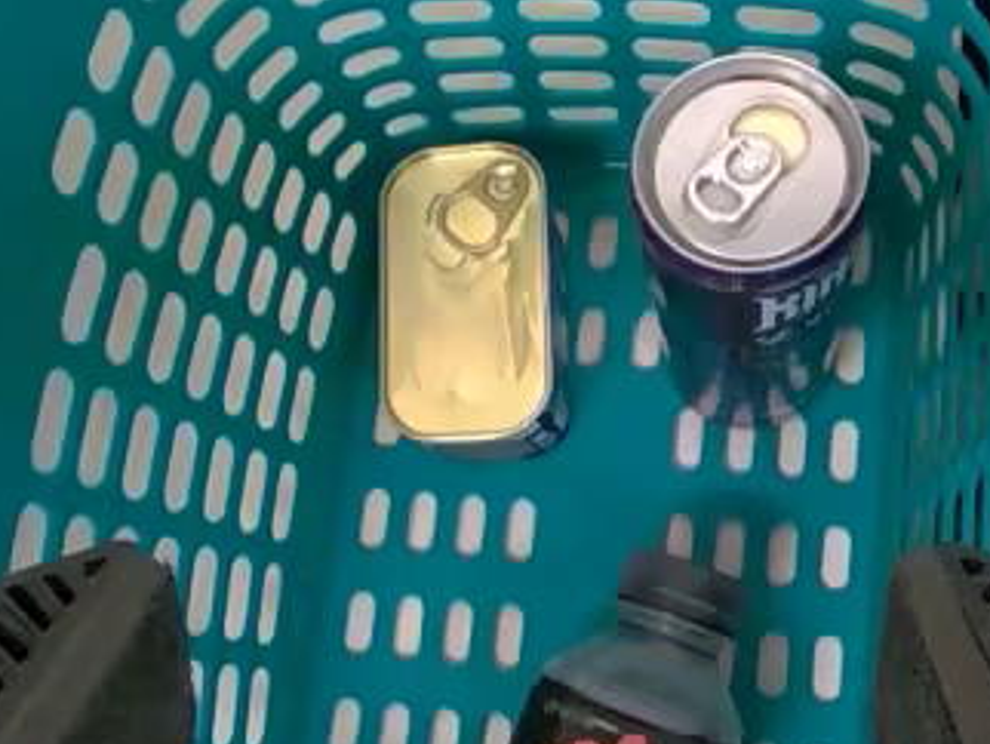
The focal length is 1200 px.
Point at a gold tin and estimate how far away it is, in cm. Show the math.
Pixel: (471, 382)
Endpoints: (451, 145), (478, 452)
Size in the image = √((478 − 451)² + (452 − 145)²) = 308 px
Real size ≈ 10.4 cm
Depth = focal length × real size / size in the image = 1200 × 10.4 / 308 = 40.5 cm
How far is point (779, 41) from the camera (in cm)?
36.7
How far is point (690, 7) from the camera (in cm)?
36.0
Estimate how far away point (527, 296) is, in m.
0.39
